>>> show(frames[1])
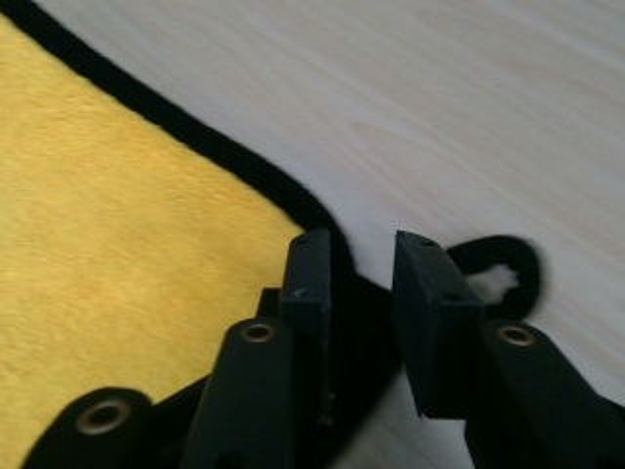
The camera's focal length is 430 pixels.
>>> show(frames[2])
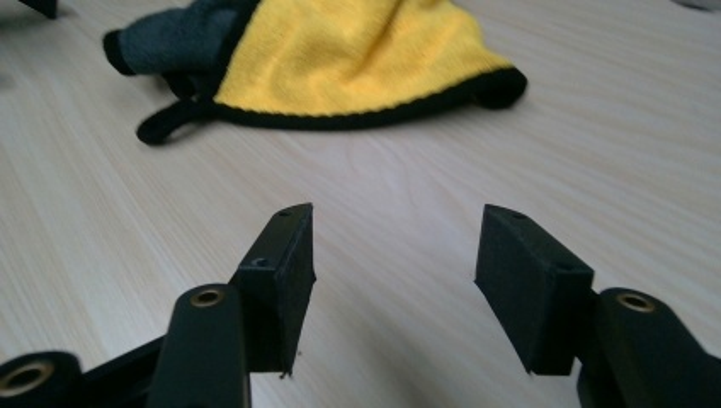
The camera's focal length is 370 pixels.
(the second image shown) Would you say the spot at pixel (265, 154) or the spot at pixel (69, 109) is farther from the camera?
The spot at pixel (69, 109).
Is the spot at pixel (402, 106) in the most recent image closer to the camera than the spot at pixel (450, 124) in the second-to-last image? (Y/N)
N.
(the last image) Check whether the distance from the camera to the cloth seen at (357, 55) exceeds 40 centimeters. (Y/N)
N.
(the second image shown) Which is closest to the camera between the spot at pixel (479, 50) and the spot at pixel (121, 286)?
The spot at pixel (121, 286).
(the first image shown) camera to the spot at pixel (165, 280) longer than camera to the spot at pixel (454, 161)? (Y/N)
N.
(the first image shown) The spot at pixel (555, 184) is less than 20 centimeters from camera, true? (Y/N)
Y.
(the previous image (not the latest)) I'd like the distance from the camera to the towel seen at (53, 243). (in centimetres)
About 12.4 centimeters.
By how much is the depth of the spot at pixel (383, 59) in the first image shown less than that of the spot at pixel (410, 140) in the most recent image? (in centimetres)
3.4 centimeters.
